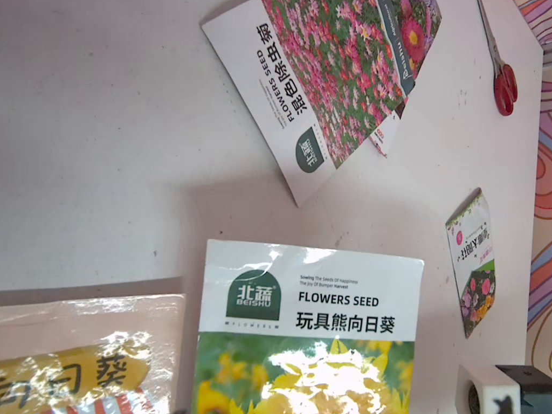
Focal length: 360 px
In terms of distance to the camera, which is greater: pixel (x=414, y=124) or pixel (x=142, y=314)? Reply in plain English.
Answer: Pixel (x=414, y=124) lies farther out.
So how far away from us is the fluffy-sunflower packet seen at (x=304, y=356) in this picture? In centimeters, please. A rough figure will do. Reply in plain English.
Answer: Around 17 centimeters.
For this image, determine the depth of pixel (x=138, y=125). In centimeters, please. A rough figure will do. Reply in plain English.
Answer: Estimated at 19 centimeters.
Identify the one closer to the camera: pixel (x=40, y=357) or pixel (x=190, y=287). Reply in plain English.
Answer: Closer: pixel (x=40, y=357)
How far off is pixel (x=128, y=23) from whoever took this picture? In centimeters, please. A rough figure will do. Reply in plain English.
Answer: Maybe 18 centimeters.
At what distance from the camera does pixel (x=543, y=244) appear? In centimeters, please. A rough figure will do. Reply in plain English.
Answer: Depth: 61 centimeters.
